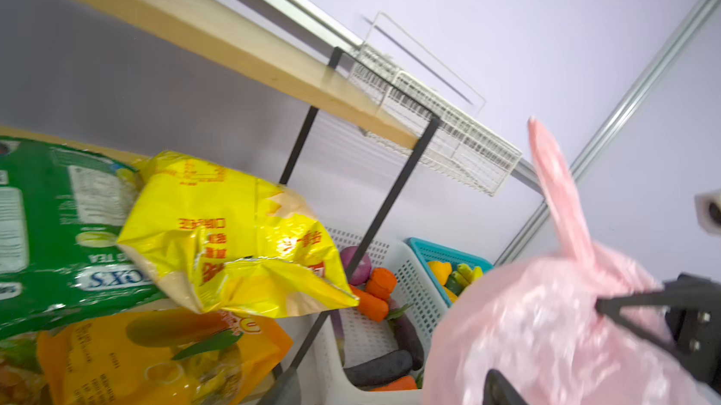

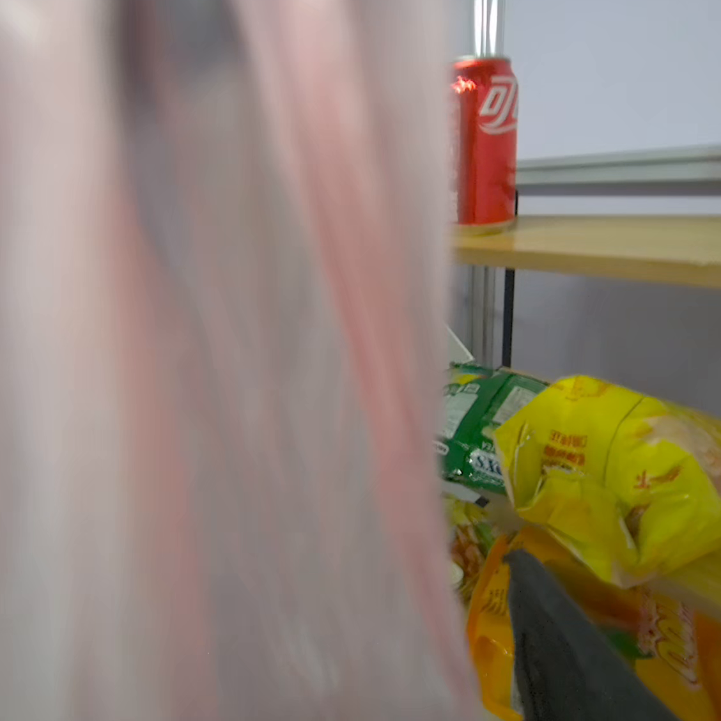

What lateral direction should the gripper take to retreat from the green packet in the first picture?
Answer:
Right.
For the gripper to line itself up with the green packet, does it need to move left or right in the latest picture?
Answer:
Right.
